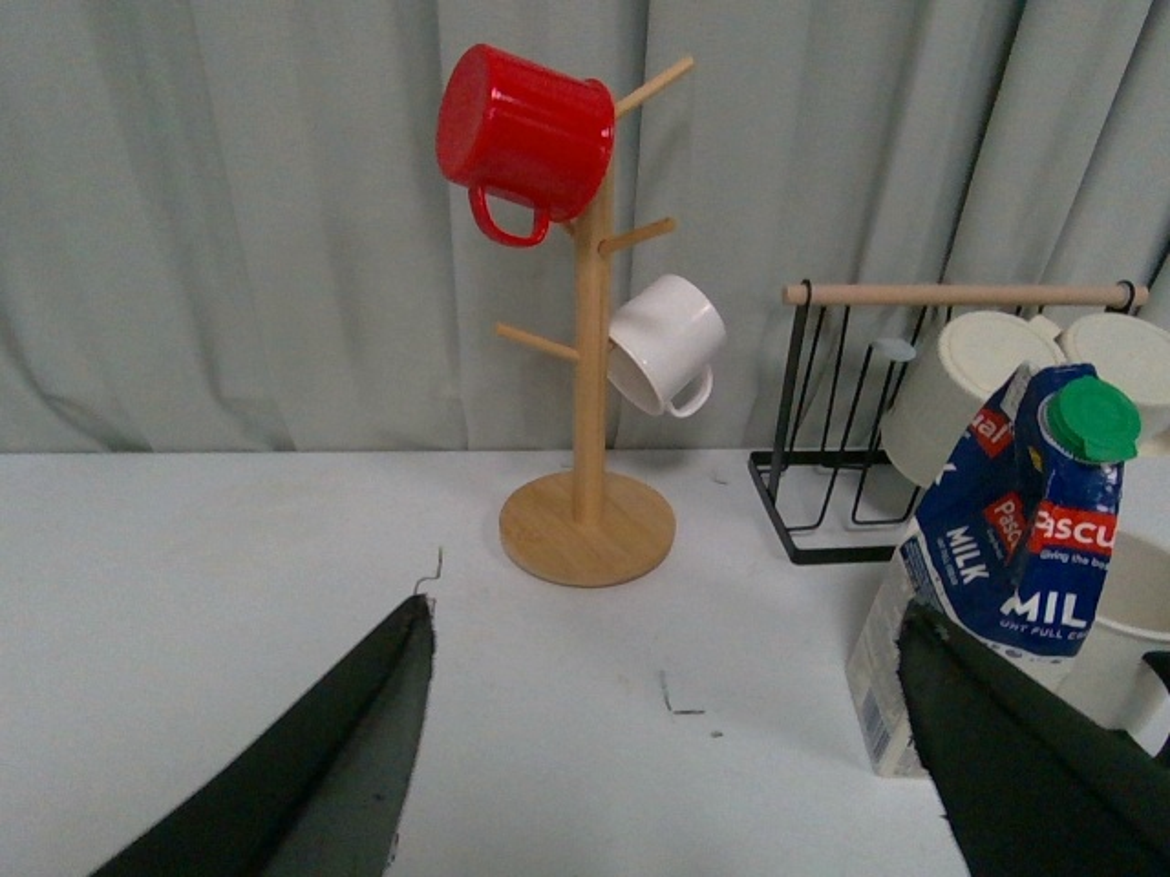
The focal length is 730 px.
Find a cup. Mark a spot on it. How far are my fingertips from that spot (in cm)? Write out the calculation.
Where the fingertips would meet: at (649, 603), depth: about 10.2 cm
Cup: at (668, 333), depth: about 45.6 cm
Ahead = object depth - fingertip depth = 45.6 - 10.2 = 35.4 cm
Right of the fingertips: about 4.3 cm
Down from the fingertips: about -9.4 cm
Distance = sqrt(ahead^2 + right^2 + down^2) = sqrt(35.4^2 + 4.3^2 + (-9.4)^2) = 36.9 cm
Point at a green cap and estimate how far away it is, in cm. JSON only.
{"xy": [1094, 421], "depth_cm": 26.4}
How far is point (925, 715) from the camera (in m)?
0.091
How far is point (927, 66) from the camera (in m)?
0.452
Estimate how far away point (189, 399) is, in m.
0.568
